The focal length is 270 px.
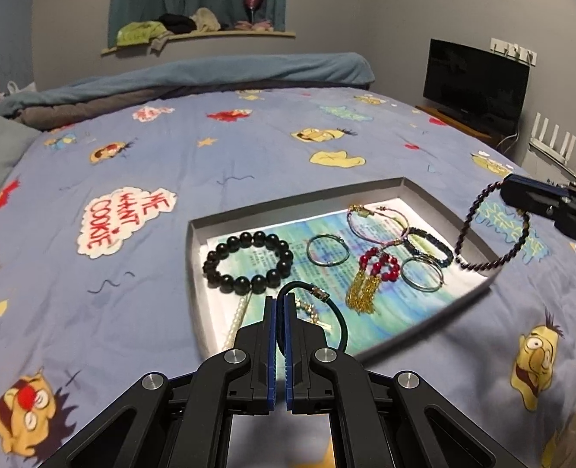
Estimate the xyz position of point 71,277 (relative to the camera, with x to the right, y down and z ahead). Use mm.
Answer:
(-249, 49, 228)

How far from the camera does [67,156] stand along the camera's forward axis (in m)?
0.481

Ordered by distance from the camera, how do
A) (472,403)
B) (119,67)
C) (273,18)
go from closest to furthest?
(472,403), (119,67), (273,18)

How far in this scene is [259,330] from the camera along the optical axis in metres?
0.096

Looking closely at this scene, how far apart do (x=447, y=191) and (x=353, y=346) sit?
0.341 metres

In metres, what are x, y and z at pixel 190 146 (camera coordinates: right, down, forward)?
(-0.202, -0.182, 0.505)

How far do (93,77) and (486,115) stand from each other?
214.5 cm

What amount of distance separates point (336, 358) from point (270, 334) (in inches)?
1.10

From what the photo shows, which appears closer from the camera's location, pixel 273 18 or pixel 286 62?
pixel 286 62

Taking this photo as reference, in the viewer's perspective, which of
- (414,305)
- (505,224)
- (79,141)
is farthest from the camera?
(79,141)

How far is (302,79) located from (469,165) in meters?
0.831

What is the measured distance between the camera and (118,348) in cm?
17.9

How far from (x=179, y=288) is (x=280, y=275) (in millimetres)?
99

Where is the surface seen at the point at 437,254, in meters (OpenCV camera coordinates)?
(0.175, 0.024, 0.276)

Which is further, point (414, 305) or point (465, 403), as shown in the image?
point (414, 305)

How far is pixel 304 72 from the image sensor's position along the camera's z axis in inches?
40.67

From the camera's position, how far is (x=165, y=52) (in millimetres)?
1579

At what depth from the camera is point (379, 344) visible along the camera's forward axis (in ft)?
0.535

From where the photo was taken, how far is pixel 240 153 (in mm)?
475

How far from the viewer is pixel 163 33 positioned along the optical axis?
144.0 cm

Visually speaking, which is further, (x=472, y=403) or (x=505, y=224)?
(x=505, y=224)

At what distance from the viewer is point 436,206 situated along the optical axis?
0.305 metres

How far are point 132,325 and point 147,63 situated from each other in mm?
2208
